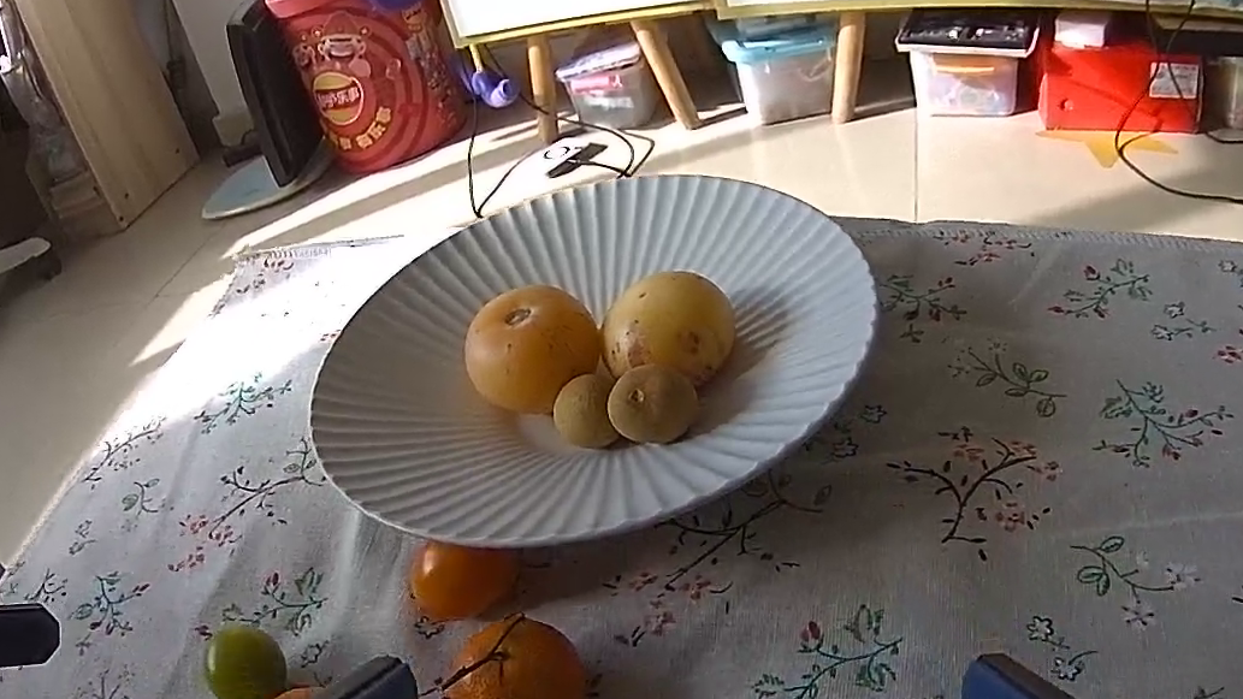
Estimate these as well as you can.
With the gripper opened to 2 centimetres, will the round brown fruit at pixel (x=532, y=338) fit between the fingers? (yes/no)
No

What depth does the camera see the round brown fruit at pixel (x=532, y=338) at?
About 31.0 centimetres

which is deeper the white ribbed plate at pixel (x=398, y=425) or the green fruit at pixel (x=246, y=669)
The white ribbed plate

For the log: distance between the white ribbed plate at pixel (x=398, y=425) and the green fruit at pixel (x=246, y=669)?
About 10.6 centimetres

